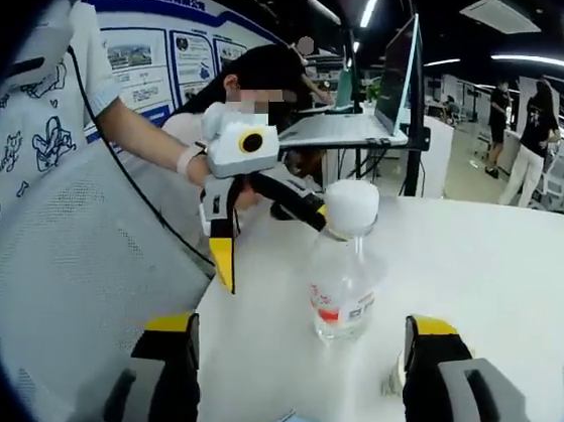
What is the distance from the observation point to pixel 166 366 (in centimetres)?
5.7

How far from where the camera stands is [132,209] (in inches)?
8.70

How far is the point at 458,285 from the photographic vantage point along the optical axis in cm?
21.2

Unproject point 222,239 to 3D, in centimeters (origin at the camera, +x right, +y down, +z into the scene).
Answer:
(-5.3, 2.4, 18.4)

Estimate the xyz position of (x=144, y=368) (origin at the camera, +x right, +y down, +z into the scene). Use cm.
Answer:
(-5.5, 5.8, 5.2)

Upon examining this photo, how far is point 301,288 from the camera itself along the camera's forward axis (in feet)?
0.885

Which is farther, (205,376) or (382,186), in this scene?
(382,186)

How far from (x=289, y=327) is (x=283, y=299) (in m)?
0.044

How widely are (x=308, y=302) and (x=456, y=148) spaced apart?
454.0cm

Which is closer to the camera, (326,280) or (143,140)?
(326,280)

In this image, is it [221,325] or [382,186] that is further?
[382,186]

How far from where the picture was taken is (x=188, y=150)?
27.9cm

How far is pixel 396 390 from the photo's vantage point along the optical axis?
0.100m

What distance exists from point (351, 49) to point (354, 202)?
4.454 feet

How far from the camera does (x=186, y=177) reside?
0.920 ft

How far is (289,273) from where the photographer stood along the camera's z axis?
0.296 m

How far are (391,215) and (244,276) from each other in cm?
29.6
